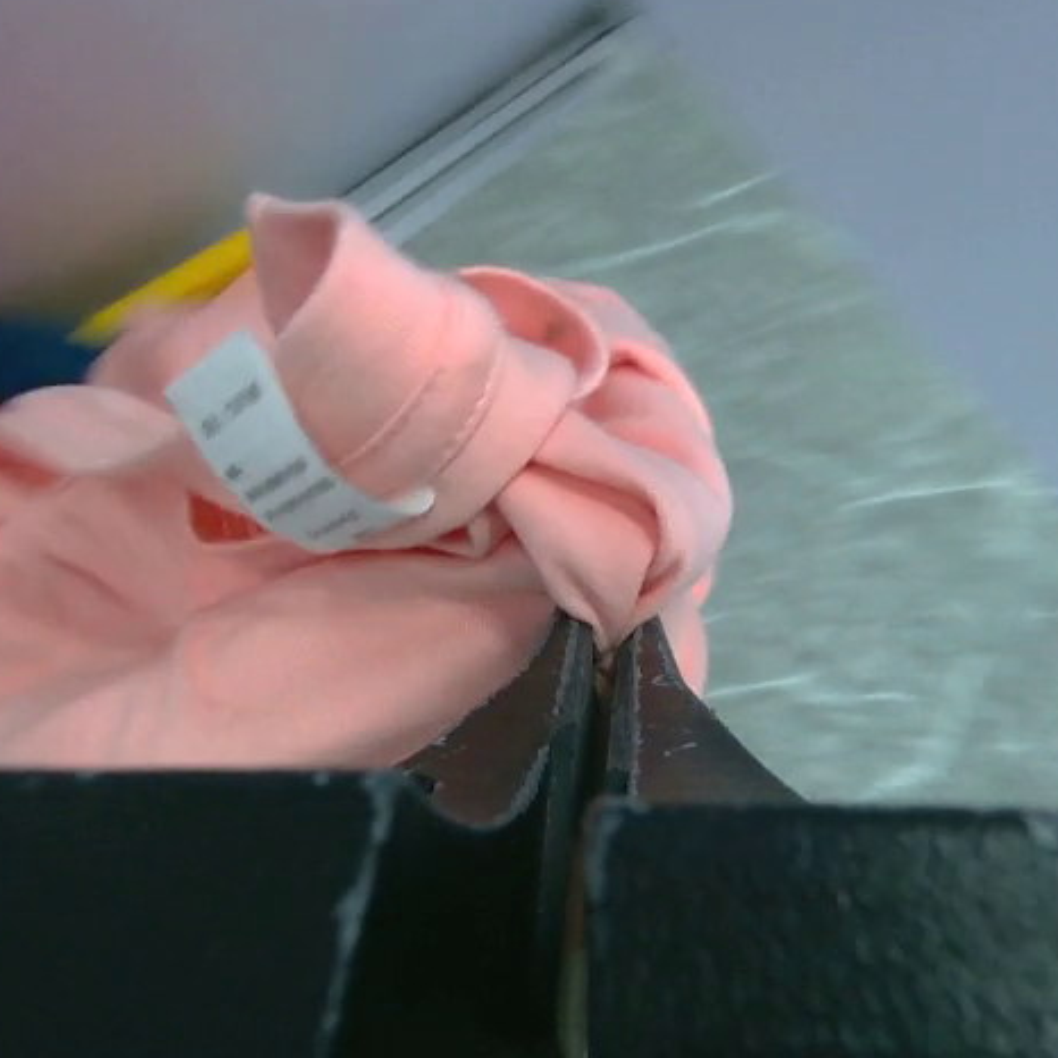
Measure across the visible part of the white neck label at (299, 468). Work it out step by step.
True span ≈ 3.5 cm
Endpoints: (186, 371), (378, 537)
Apparent span = sqrt((378 - 186)^2 + (537 - 371)^2) = 254 px
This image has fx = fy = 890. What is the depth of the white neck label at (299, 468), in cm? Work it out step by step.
Distance from the camera = focal length * true span / apparent span = 890 * 3.5 / 254 = 12.3 cm
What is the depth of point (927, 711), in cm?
61.0
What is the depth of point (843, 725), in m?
0.575
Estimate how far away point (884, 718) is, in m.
0.592
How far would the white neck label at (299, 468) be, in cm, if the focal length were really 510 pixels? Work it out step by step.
Distance from the camera = focal length * true span / apparent span = 510 * 3.5 / 254 = 7.0 cm
